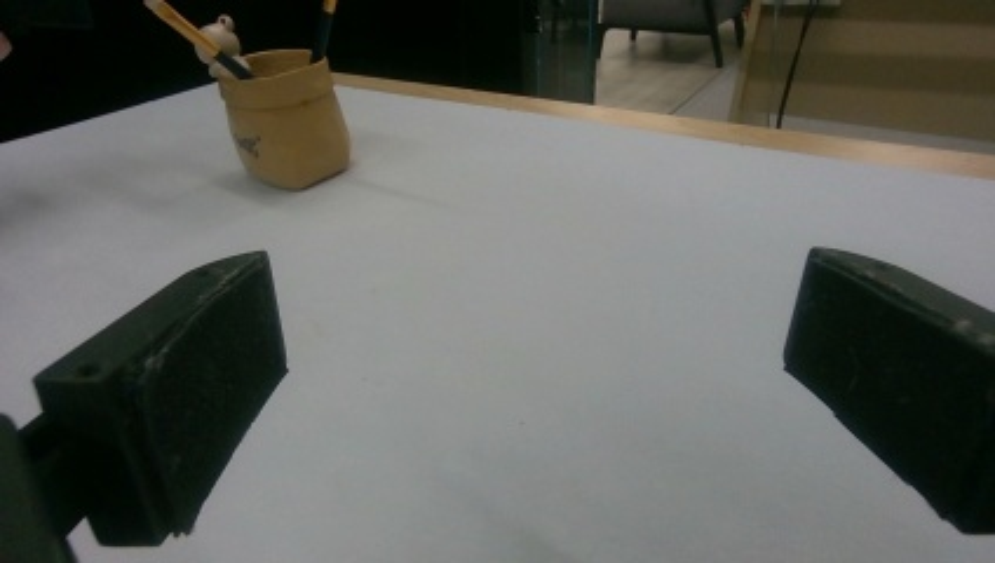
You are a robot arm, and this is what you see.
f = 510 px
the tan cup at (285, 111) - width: 3 in
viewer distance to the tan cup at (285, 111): 13 in
